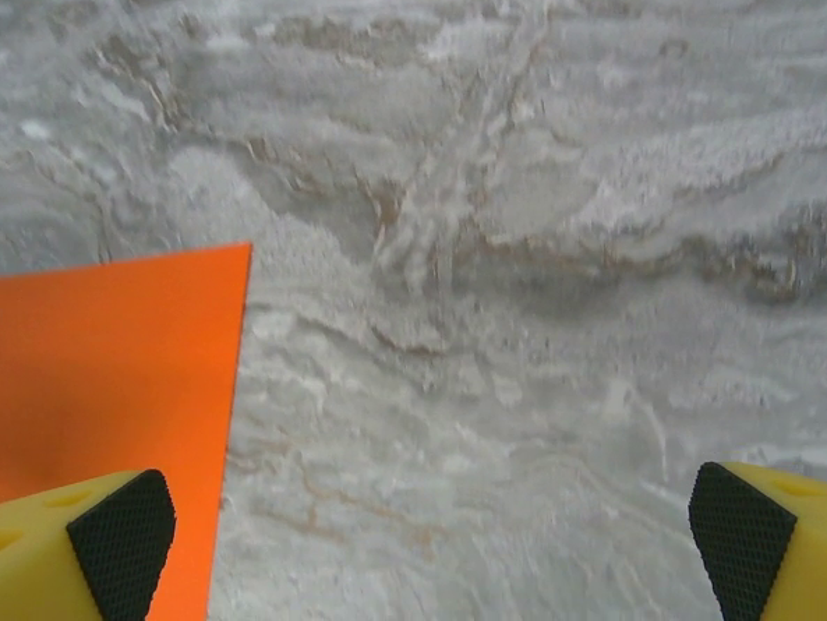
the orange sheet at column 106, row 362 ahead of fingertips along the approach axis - 183 millimeters
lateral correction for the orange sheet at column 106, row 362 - left
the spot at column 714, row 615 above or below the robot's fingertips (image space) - below
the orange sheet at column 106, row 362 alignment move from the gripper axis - 176 millimeters to the left; 92 millimeters down
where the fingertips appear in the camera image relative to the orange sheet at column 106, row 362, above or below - below
